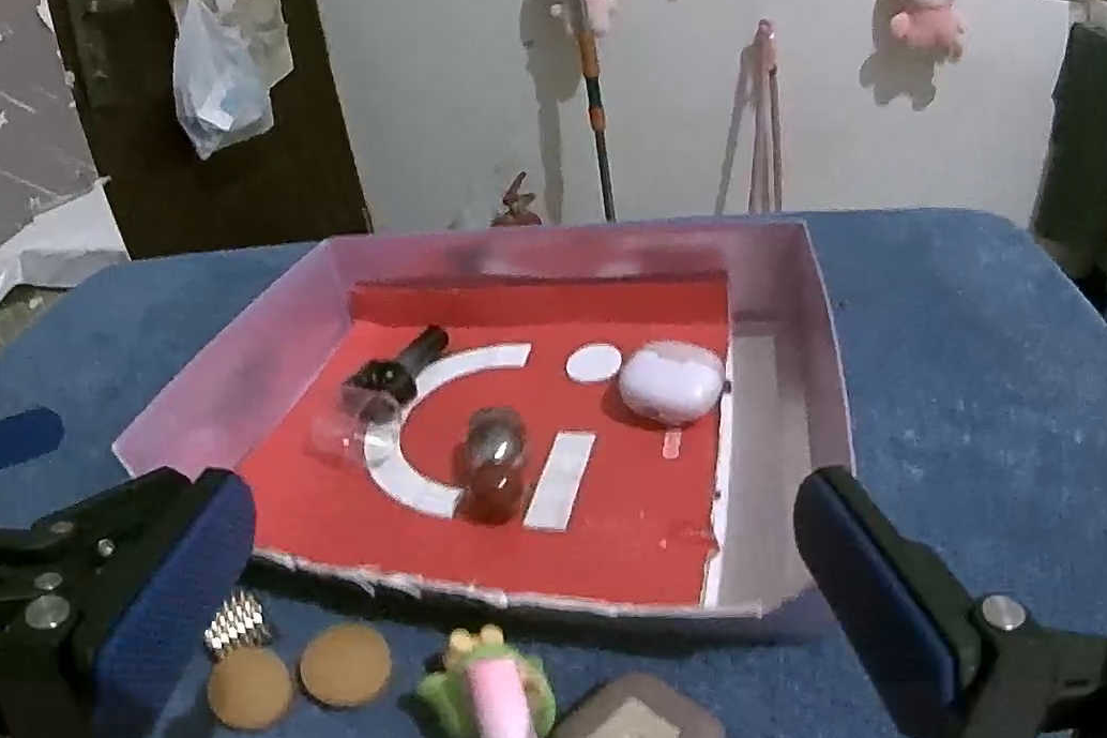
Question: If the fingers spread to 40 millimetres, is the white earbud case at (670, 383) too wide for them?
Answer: Yes.

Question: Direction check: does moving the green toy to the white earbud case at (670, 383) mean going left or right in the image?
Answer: Right.

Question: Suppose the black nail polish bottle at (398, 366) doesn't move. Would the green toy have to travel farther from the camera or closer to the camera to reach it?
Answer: Farther.

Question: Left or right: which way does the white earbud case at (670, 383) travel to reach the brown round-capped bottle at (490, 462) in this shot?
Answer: Left.

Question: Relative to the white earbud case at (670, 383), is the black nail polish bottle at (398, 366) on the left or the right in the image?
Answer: Left.

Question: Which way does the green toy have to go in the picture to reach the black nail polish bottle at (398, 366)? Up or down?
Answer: Up.

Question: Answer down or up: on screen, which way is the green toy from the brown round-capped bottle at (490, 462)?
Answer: Down.

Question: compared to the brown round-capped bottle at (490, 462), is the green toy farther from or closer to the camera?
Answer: Closer.

